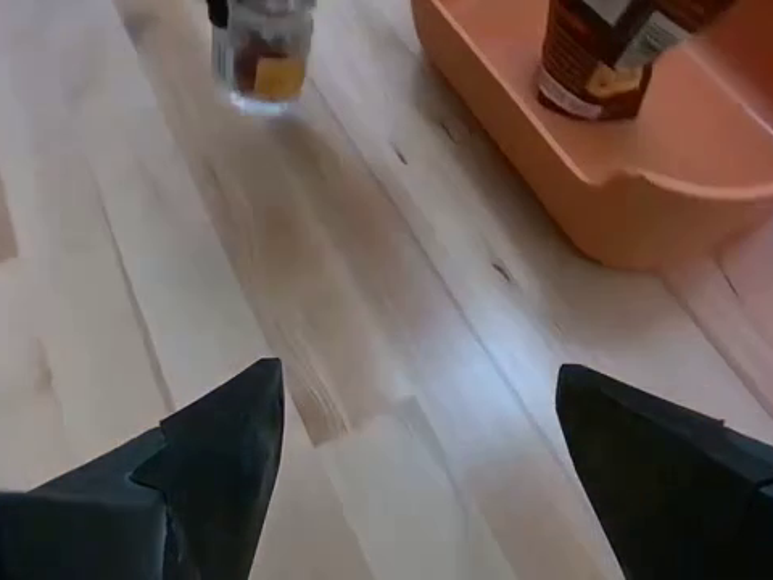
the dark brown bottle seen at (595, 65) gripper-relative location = Right 8.0 cm, up 6.8 cm, forward 14.1 cm.
